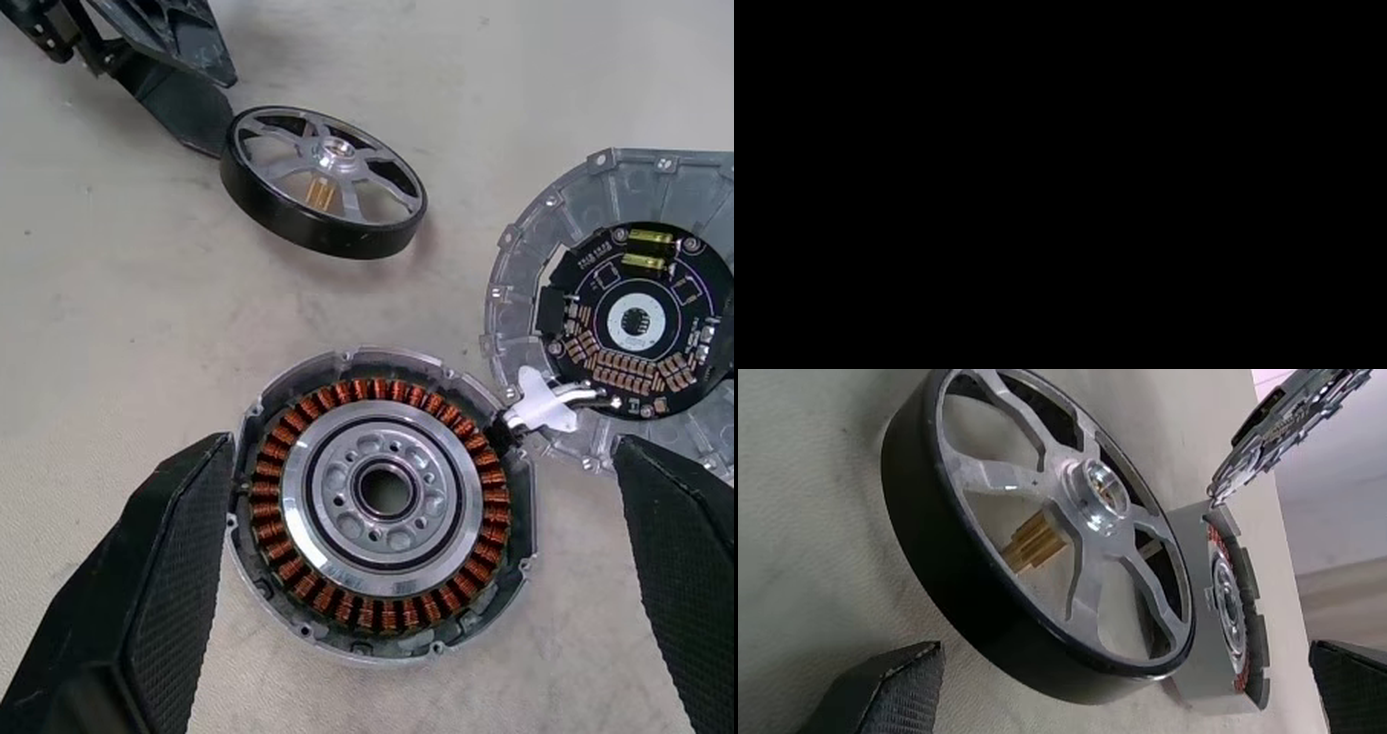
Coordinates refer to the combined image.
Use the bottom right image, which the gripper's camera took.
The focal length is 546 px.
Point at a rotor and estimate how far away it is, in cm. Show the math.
Location: (1101, 559)
Edge pixels: (918, 391), (1154, 681)
Apparent size = √((1154 − 918)² + (681 − 391)²) = 374 px
Physical size ≈ 7.9 cm
Depth = focal length × physical size ÷ apparent size = 546 × 7.9 ÷ 374 = 11.5 cm
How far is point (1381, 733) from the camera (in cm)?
7.9
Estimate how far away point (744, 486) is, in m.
0.087
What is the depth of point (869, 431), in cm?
11.1
